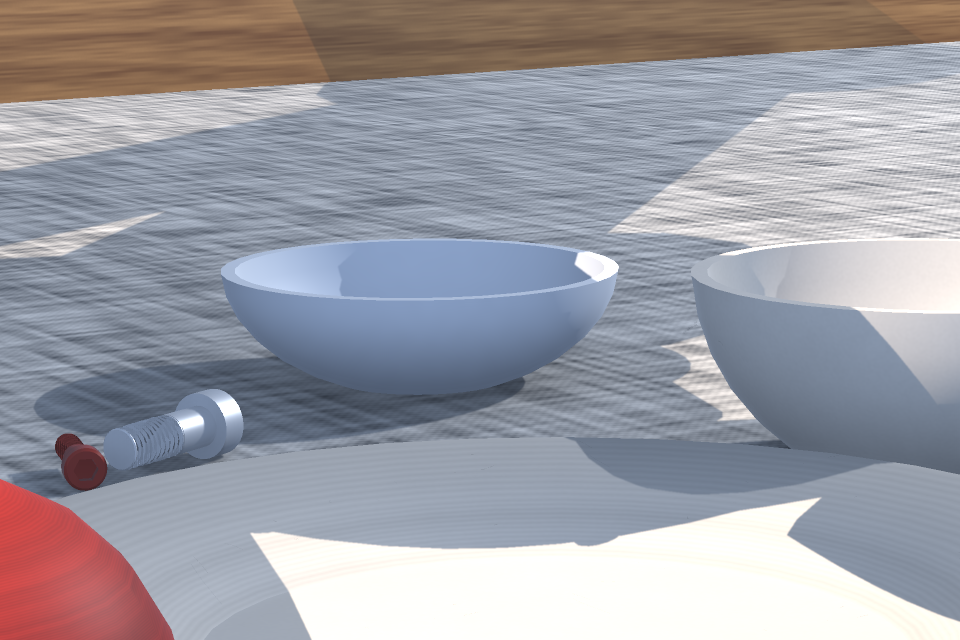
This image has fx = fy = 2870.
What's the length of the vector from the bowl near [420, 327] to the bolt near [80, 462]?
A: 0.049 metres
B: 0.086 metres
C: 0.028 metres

B

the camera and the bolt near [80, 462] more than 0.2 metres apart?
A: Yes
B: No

A

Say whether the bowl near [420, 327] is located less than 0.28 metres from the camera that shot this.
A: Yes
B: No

B

